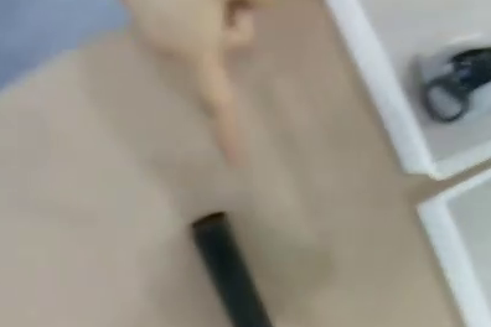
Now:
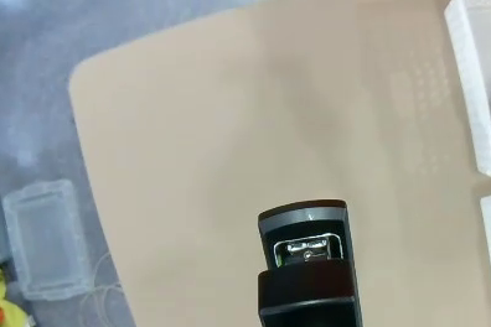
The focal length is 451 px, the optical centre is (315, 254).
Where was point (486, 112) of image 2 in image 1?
[399, 94]
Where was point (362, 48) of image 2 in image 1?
[239, 59]
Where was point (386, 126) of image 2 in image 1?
[283, 143]
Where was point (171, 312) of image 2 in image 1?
out of view
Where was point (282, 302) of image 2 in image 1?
moved
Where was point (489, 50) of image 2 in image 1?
[388, 31]
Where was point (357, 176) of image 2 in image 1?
[260, 209]
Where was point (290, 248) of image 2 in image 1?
moved
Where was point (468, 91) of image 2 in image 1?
[371, 79]
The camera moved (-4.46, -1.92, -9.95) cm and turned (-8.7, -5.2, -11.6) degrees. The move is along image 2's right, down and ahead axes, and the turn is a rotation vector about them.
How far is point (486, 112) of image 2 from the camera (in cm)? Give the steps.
In image 1: (399, 94)
Lens distortion: too large to triangulate
Depth ≈ 40.7 cm
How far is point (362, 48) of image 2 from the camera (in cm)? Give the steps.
In image 1: (239, 59)
Lens distortion: too large to triangulate
Depth ≈ 45.5 cm
